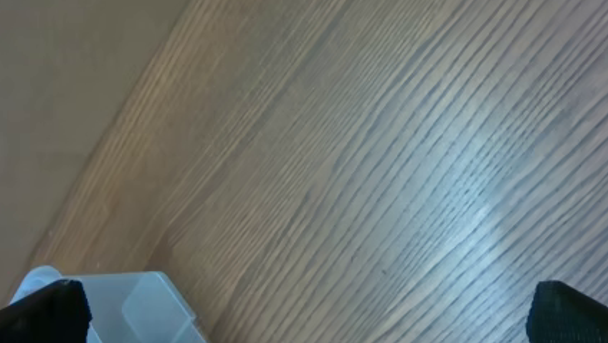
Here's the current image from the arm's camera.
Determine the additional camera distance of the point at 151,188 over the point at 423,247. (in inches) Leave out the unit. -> 5.6
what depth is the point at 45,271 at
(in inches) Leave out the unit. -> 17.5
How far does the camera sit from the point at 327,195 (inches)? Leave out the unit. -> 16.5
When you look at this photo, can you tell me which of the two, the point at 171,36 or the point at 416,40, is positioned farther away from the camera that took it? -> point at 171,36
